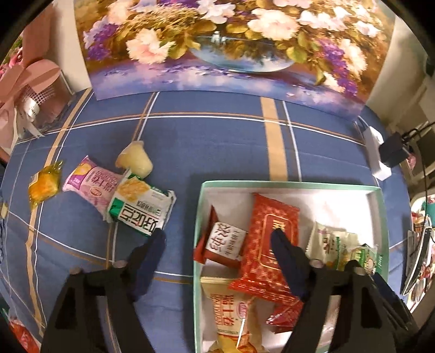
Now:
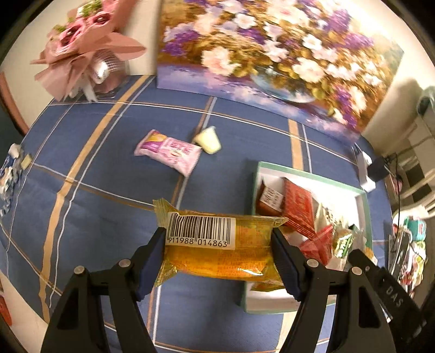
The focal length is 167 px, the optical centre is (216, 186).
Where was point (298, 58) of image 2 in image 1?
[253, 11]
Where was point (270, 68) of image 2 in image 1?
[215, 34]
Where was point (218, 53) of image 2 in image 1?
[144, 37]
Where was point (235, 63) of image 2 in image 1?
[167, 43]
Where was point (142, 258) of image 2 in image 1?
on the gripper
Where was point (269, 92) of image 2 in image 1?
[224, 66]
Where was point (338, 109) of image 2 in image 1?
[330, 73]
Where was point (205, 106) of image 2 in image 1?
[144, 108]
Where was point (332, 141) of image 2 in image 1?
[328, 117]
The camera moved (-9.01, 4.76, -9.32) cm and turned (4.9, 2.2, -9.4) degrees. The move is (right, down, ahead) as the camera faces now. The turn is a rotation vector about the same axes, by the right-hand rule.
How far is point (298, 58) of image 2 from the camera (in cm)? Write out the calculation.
Same point in image 1: (253, 11)
Lens distortion: too large to triangulate
Estimated depth ≈ 25.0 cm
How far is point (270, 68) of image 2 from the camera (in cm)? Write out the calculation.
Same point in image 1: (215, 34)
Lens distortion: too large to triangulate
Estimated depth ≈ 28.8 cm
